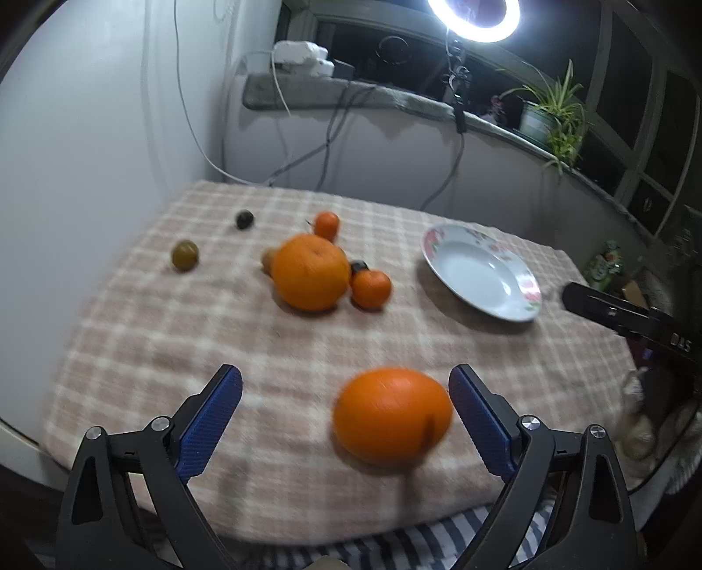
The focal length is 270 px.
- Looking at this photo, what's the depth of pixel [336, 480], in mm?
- about 147 mm
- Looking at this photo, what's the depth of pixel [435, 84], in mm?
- about 463 mm
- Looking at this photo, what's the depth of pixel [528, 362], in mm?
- about 244 mm
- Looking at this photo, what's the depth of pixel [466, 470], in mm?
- about 160 mm
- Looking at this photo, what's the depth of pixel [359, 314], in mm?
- about 256 mm
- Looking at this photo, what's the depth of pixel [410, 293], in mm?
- about 293 mm
